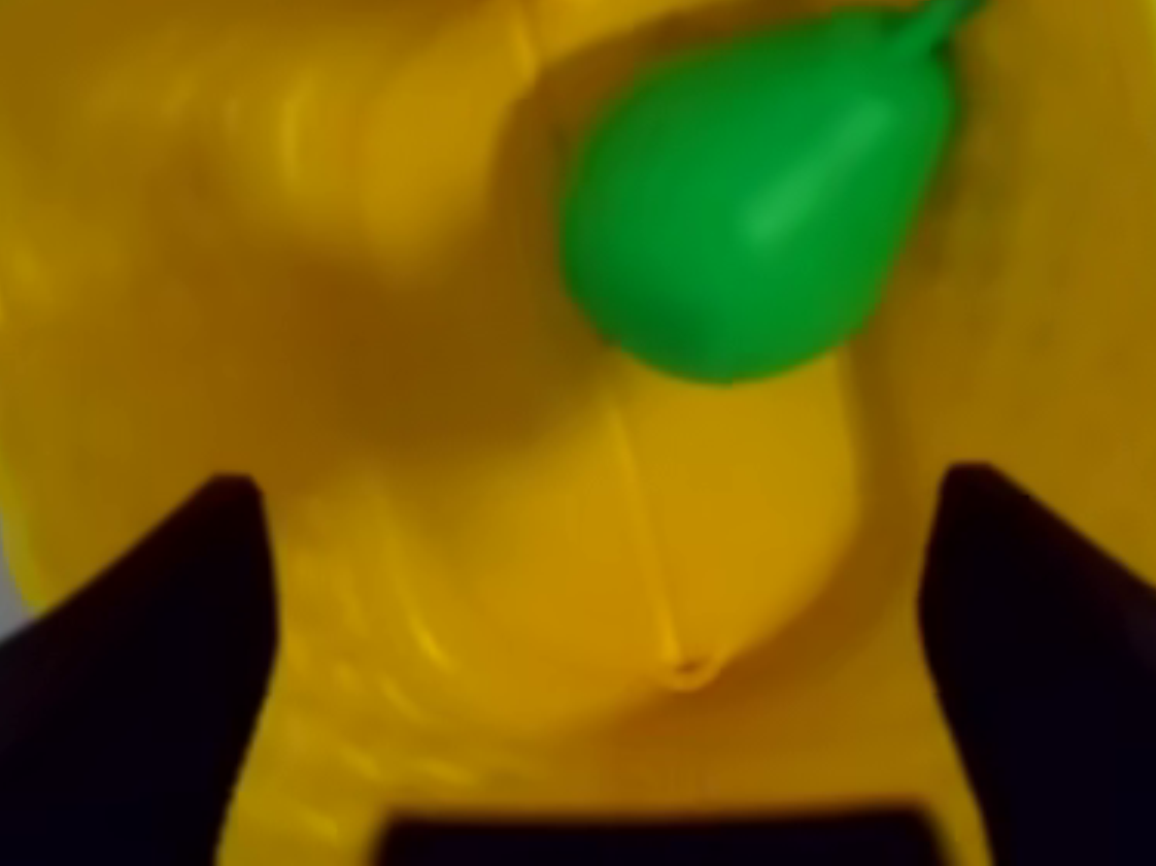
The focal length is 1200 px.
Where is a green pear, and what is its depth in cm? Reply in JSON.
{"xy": [758, 199], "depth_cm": 19.1}
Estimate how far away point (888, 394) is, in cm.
25.2
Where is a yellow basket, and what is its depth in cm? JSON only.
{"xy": [1092, 168], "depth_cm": 17.5}
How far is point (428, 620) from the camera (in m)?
0.267
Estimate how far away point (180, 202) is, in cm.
22.6
